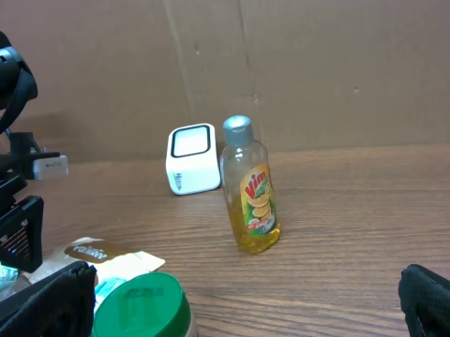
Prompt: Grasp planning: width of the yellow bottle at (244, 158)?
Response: around 5.5 centimetres

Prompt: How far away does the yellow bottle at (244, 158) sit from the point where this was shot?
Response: around 33.0 centimetres

